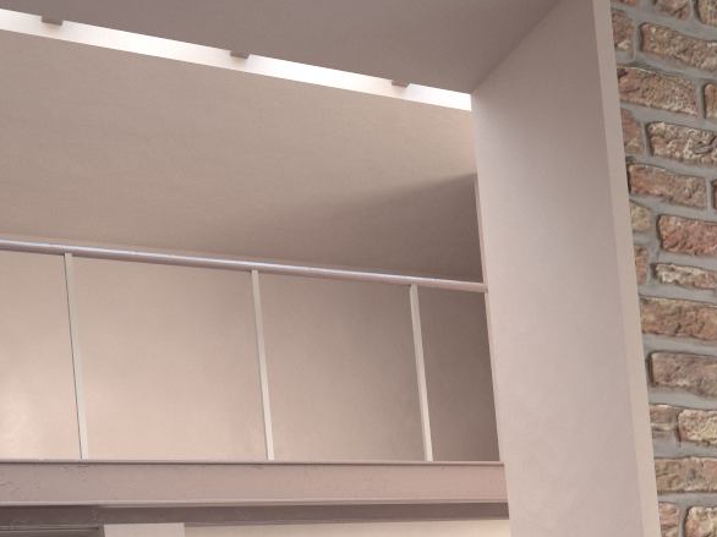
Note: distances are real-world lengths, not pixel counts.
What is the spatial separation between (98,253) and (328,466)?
1415mm

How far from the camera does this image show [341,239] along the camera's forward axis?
840cm

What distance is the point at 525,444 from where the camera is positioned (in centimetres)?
198

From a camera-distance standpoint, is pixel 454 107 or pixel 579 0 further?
pixel 454 107

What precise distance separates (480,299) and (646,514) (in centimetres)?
765

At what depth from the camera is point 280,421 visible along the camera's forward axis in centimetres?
822

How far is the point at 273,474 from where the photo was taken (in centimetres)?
537

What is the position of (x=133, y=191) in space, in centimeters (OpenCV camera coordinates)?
(-137, -43, 747)

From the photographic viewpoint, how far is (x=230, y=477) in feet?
17.3

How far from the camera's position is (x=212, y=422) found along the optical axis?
26.3ft

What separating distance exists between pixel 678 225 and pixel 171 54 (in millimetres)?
4589

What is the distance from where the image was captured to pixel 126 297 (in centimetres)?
809

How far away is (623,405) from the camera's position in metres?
1.73

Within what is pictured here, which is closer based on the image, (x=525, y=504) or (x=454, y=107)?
(x=525, y=504)

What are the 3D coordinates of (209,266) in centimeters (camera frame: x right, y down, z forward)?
(-70, 0, 562)

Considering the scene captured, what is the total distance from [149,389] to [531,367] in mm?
6222

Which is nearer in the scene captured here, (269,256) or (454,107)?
(454,107)

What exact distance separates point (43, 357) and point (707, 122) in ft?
20.9

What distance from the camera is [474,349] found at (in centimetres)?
911

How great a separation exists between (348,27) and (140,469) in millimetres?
3465

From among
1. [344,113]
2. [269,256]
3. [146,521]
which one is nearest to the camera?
[146,521]

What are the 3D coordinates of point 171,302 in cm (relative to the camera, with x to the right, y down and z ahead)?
(-130, 25, 821)

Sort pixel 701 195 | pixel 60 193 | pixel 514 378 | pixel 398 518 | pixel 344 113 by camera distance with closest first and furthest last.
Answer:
pixel 701 195 → pixel 514 378 → pixel 398 518 → pixel 344 113 → pixel 60 193
